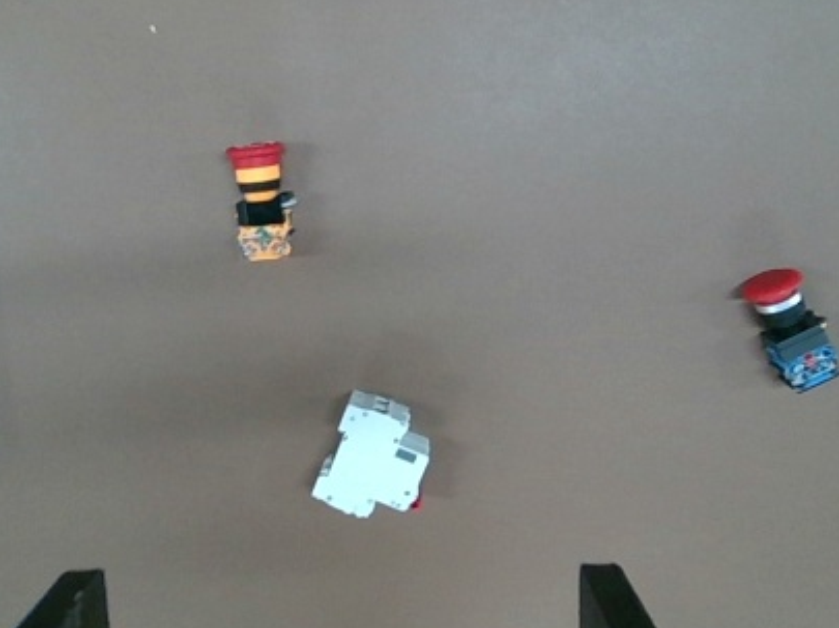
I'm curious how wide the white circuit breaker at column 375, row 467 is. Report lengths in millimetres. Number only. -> 60
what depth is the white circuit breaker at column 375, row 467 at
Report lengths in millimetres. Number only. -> 553
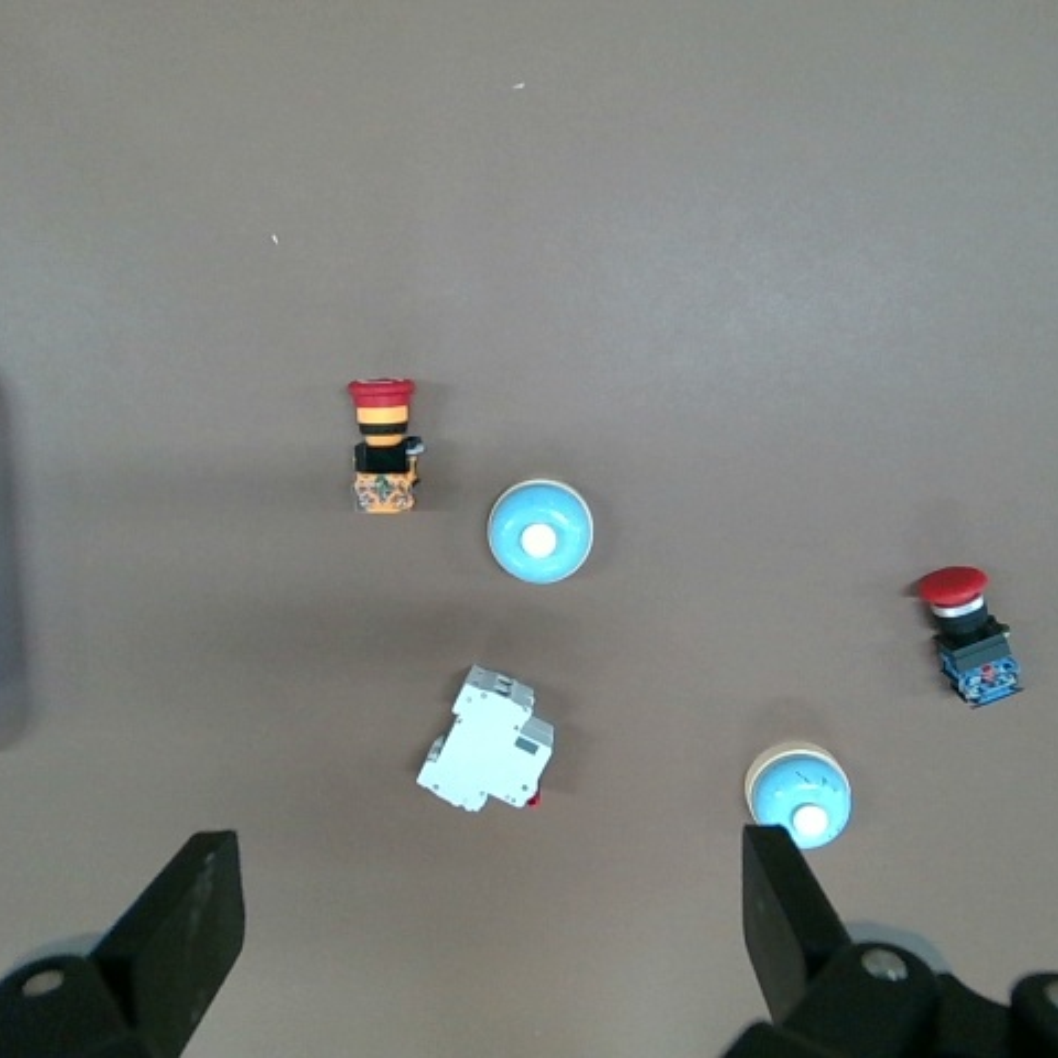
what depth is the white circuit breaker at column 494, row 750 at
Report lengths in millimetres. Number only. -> 517
